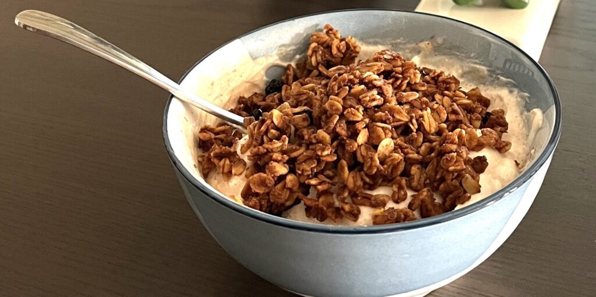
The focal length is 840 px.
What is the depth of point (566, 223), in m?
0.385
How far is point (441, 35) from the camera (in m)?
0.423
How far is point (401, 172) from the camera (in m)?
0.354
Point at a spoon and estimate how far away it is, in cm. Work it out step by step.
Location: (116, 58)
Opposite edges: (21, 11), (245, 128)
Apparent size = √((245 − 21)² + (128 − 11)²) = 253 px
Actual size ≈ 11.4 cm
Depth = focal length × actual size / apparent size = 840 × 11.4 / 253 = 37.8 cm
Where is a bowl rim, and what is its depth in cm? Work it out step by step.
Location: (374, 229)
Opposite edges: (180, 172), (556, 142)
Apparent size = √((556 − 180)² + (172 − 142)²) = 377 px
Actual size ≈ 13.6 cm
Depth = focal length × actual size / apparent size = 840 × 13.6 / 377 = 30.3 cm
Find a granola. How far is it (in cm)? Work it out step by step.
Location: (358, 137)
Opposite edges: (198, 144), (506, 131)
Apparent size = √((506 − 198)² + (144 − 131)²) = 308 px
Actual size ≈ 13.4 cm
Depth = focal length × actual size / apparent size = 840 × 13.4 / 308 = 36.5 cm
